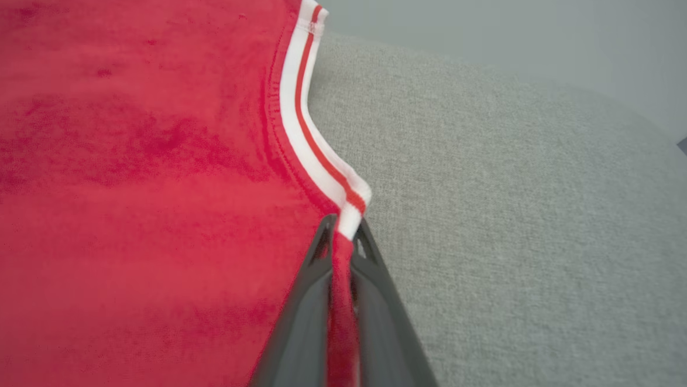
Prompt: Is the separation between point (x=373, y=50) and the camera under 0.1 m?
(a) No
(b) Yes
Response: a

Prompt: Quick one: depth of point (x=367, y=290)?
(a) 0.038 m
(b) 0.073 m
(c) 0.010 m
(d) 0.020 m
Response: b

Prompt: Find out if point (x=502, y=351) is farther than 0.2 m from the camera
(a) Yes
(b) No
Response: b

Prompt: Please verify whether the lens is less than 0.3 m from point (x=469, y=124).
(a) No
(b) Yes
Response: b

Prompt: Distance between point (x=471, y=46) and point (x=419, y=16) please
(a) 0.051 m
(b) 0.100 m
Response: b

